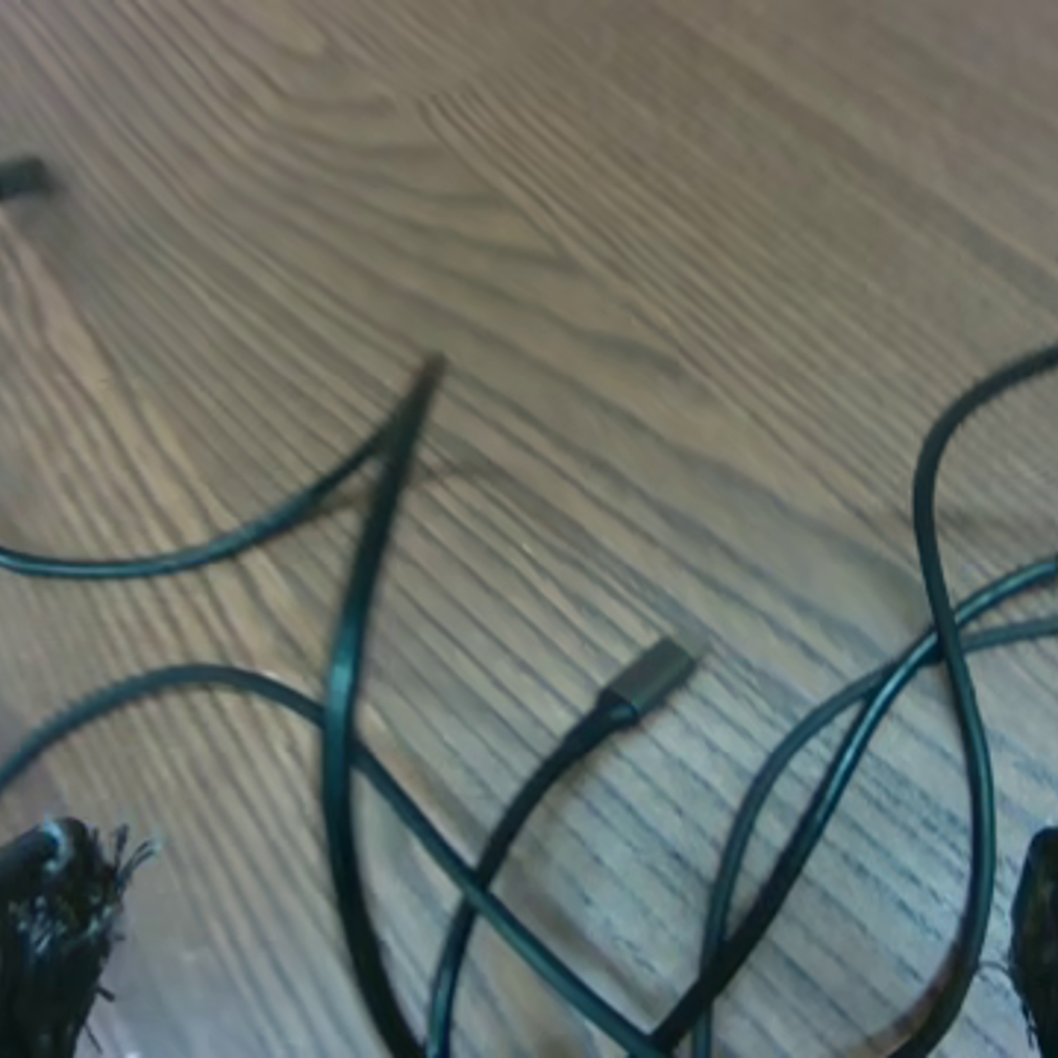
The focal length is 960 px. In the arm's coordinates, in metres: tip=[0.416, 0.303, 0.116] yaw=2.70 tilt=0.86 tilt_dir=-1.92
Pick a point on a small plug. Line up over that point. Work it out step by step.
Small plug: pixel (659, 671)
Going straight down, the gripper lands at: (634, 918)
Gap right in the image ~ 0.007 m
Gap up in the image ~ 0.053 m
Image right, in the arm's axes = (cos(yaw), sin(yaw)) = (cos(2.70), sin(2.70)) = (-0.904, 0.427)
Image up, in the arm's axes = (-sin(yaw), cos(yaw)) = (-0.427, -0.904)
Move = gap right * image right + gap up * image up = 0.007 * (-0.904, 0.427) + 0.053 * (-0.427, -0.904) = (-0.029, -0.045) m
Target = tip + move = (0.416, 0.303) + (-0.029, -0.045) = (0.387, 0.258) m
Length of the move = sqrt((-0.029)**2 + (-0.045)**2) = 0.054 m
Lined up to begin with (within 0.02 m)? 0.054 >= 0.02, so no
